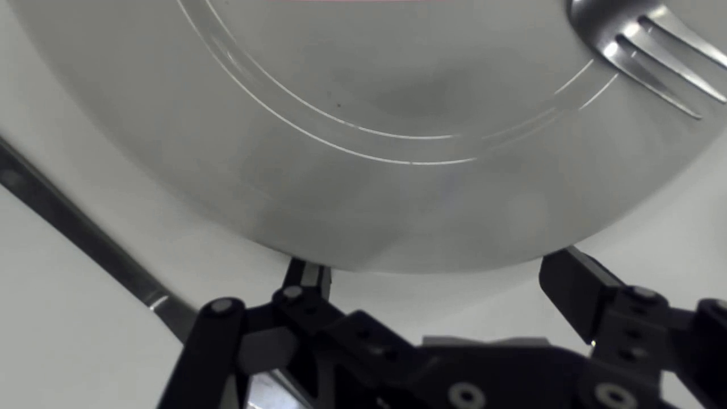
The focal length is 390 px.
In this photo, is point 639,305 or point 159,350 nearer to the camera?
point 639,305

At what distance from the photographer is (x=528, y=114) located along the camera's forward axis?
151 millimetres

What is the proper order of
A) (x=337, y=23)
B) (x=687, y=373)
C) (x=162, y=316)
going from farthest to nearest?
(x=162, y=316) → (x=337, y=23) → (x=687, y=373)

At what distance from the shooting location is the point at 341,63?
14.1 cm

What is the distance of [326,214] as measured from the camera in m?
0.150

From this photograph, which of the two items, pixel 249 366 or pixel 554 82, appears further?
pixel 554 82

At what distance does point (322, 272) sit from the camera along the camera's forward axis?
129 millimetres

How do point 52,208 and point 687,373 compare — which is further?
point 52,208

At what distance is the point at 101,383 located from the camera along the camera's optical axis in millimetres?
161

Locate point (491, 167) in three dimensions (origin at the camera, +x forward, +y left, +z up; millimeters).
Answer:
(153, -53, 14)

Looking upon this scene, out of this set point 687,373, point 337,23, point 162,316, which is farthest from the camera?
point 162,316

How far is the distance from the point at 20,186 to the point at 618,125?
22.6 cm

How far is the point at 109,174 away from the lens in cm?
14.3

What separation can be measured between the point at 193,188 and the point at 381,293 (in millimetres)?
86

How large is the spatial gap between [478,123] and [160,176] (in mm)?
122

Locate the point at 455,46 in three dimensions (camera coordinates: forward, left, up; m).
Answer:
(0.143, -0.036, 0.058)

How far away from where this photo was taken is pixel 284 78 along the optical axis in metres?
0.140

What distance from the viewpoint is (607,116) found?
15.2 cm

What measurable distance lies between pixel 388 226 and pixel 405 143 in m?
0.033

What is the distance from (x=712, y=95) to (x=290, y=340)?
0.180m

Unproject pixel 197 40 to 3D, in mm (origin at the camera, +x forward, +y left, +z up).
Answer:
(133, 55, 56)

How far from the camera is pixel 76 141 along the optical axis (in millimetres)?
140

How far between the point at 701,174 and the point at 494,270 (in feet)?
0.317
